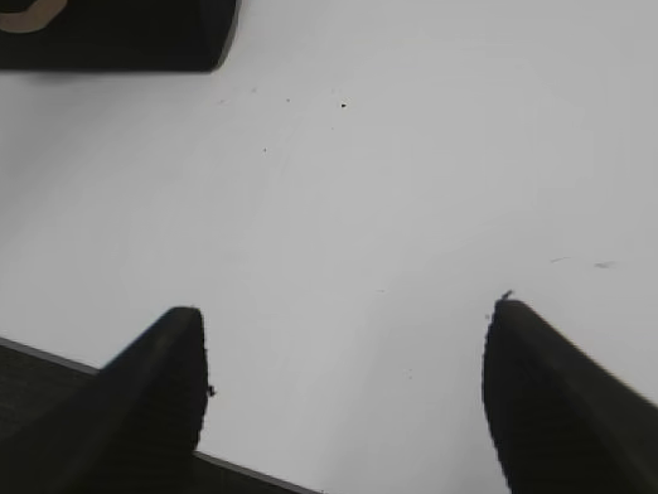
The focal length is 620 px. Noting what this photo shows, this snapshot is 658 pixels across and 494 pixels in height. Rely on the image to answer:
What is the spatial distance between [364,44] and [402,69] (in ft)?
0.136

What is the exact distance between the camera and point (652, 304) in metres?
0.358

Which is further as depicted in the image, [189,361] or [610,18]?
[610,18]

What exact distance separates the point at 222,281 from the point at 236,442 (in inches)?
3.83

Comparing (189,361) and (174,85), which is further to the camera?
(174,85)

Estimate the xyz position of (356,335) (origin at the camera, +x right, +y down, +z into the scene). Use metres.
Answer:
(0.016, 0.051, 0.357)

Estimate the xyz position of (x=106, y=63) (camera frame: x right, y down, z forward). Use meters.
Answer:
(-0.172, -0.142, 0.484)

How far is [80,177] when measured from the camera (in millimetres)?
430

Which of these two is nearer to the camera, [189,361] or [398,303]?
[189,361]

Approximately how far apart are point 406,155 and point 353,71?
0.094m

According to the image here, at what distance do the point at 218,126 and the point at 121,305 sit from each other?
14.9 centimetres

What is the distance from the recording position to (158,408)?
0.313 ft

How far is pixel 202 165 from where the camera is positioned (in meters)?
0.431

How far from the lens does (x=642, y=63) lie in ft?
1.537

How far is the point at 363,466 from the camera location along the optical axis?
0.319m

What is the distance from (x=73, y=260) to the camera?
0.394 meters

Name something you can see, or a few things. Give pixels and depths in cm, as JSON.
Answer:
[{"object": "bag", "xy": [93, 10], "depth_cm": 45.4}]

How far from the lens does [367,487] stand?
0.314 metres
